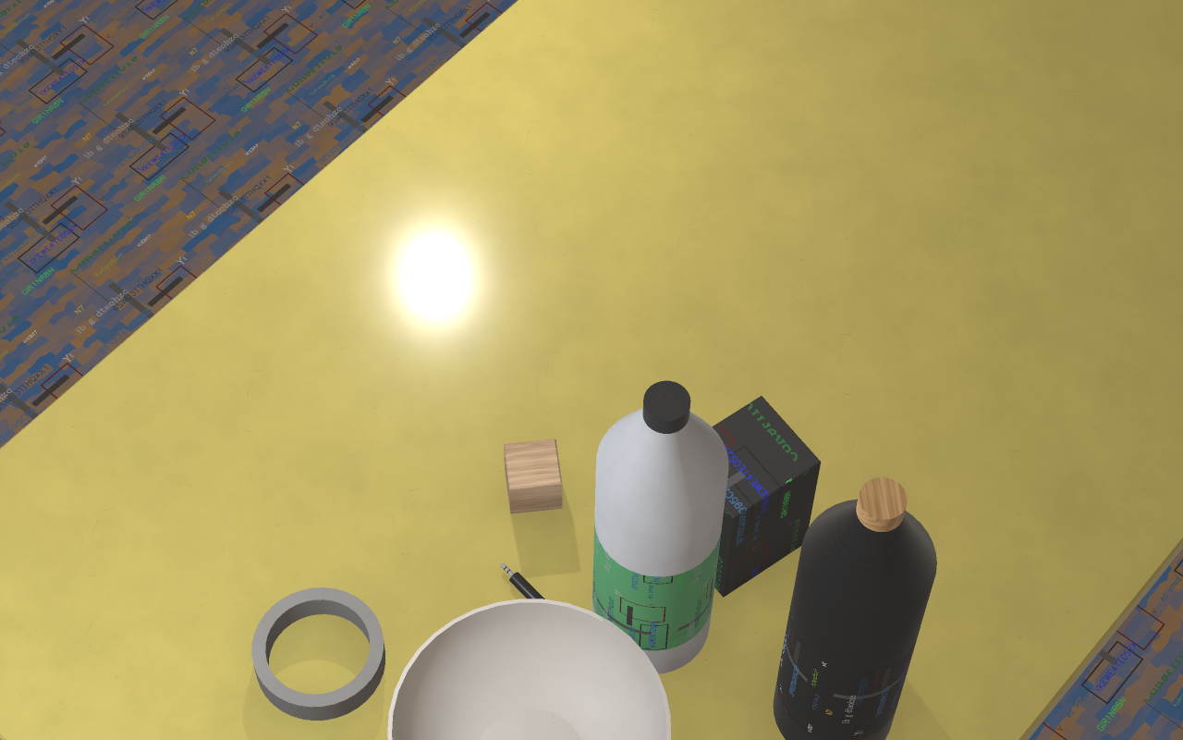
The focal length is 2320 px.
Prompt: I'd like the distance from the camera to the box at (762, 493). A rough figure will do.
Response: 1.7 m

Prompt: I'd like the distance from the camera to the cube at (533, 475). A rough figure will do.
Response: 1.8 m

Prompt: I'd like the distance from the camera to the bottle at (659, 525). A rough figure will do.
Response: 1.5 m

